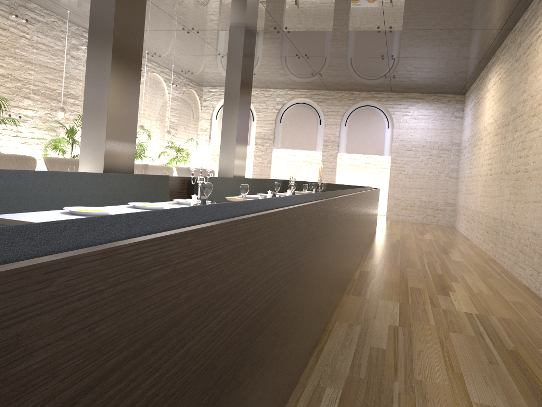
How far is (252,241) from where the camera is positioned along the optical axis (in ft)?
4.99

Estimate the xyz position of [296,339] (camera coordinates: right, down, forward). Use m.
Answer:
(0.13, 0.80, 2.39)

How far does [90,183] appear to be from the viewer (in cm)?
414

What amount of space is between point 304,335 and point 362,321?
4.25 feet

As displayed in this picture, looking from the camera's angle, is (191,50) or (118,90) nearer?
(118,90)

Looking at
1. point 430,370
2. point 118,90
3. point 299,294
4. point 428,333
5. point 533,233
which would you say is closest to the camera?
point 299,294

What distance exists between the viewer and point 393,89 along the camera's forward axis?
45.3 feet

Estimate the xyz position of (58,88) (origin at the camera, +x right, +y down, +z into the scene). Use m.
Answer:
(-4.19, -1.87, 9.25)

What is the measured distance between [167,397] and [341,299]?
3.53 metres

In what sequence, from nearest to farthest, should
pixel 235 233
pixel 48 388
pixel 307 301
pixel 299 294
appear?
pixel 48 388 < pixel 235 233 < pixel 299 294 < pixel 307 301

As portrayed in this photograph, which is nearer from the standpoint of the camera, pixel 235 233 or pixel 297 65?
pixel 235 233

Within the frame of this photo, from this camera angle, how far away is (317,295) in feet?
9.77

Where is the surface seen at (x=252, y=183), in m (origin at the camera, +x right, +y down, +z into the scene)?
(-0.34, -0.01, 8.68)

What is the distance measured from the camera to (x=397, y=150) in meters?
14.2

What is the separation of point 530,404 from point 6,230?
2.77m

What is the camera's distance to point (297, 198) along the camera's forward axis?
112 inches

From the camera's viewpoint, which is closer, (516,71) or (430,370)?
(430,370)

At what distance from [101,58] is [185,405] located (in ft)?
15.3

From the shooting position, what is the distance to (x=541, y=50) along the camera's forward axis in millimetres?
6033

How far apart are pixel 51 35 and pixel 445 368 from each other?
8.94 m

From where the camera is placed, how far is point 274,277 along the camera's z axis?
1848mm

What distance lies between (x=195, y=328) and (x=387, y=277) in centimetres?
474

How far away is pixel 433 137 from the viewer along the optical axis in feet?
45.8
